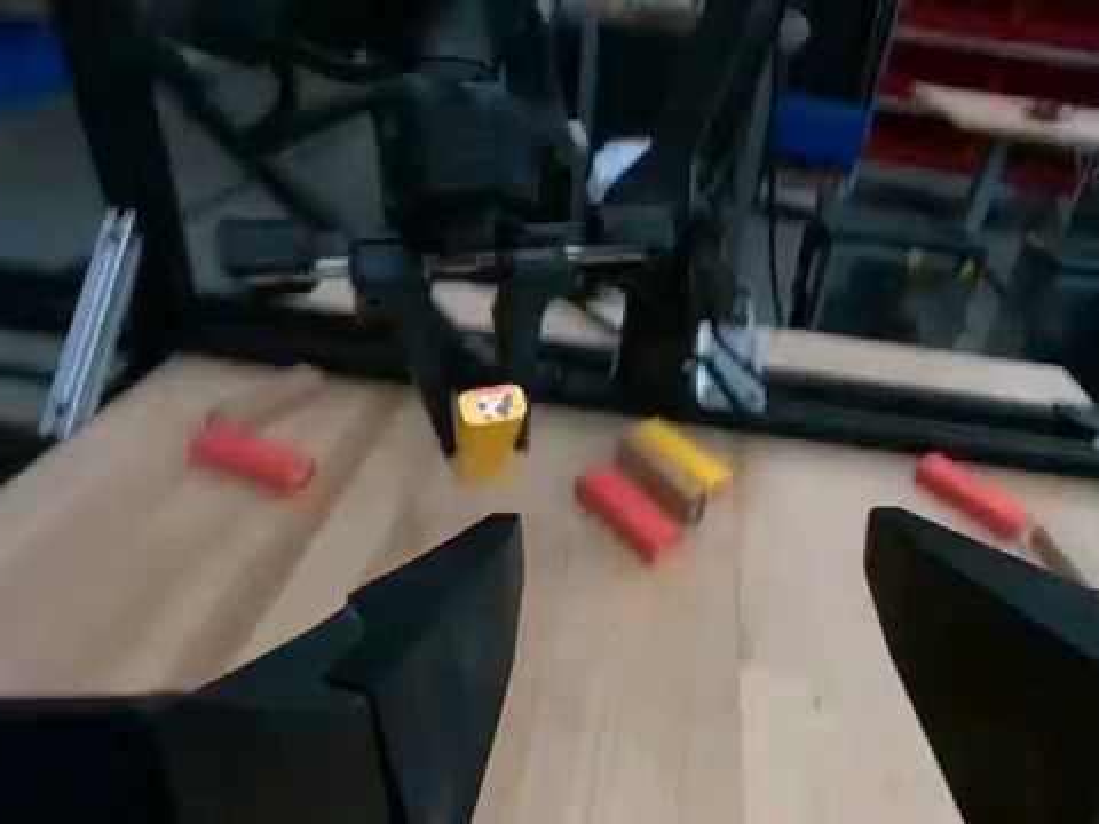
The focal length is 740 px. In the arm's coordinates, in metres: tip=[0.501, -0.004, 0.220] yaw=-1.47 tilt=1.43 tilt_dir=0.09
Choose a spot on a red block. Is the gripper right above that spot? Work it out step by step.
Red block: at (610, 493)
Where the gripper would land: below the image
Error right in the image ≈ -0.004 m
Error up in the image ≈ 0.280 m
Image right, in the arm's axes = (cos(yaw), sin(yaw)) = (cos(-1.47), sin(-1.47)) = (0.101, -0.995)
Image up, in the arm's axes = (-sin(yaw), cos(yaw)) = (0.995, 0.101)
Move = error right · image right + error up · image up = -0.004 · (0.101, -0.995) + 0.280 · (0.995, 0.101) = (0.278, 0.032) m
Goal = tip + move = (0.501, -0.004) + (0.278, 0.032) = (0.779, 0.028) m
Length of the move = √(0.278² + 0.032²) = 0.280 m
Lined up (within 0.02 m)? 0.280 ≥ 0.02, so no
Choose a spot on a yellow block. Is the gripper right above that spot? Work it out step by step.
Yellow block: at (493, 403)
Where the gripper would land: below the image
Error right in the image ≈ -0.056 m
Error up in the image ≈ 0.163 m
Image right, in the arm's axes = (cos(yaw), sin(yaw)) = (cos(-1.47), sin(-1.47)) = (0.101, -0.995)
Image up, in the arm's axes = (-sin(yaw), cos(yaw)) = (0.995, 0.101)
Move = error right · image right + error up · image up = -0.056 · (0.101, -0.995) + 0.163 · (0.995, 0.101) = (0.157, 0.072) m
Goal = tip + move = (0.501, -0.004) + (0.157, 0.072) = (0.658, 0.068) m
Length of the move = √(0.157² + 0.072²) = 0.173 m
Lined up (within 0.02 m)? 0.173 ≥ 0.02, so no
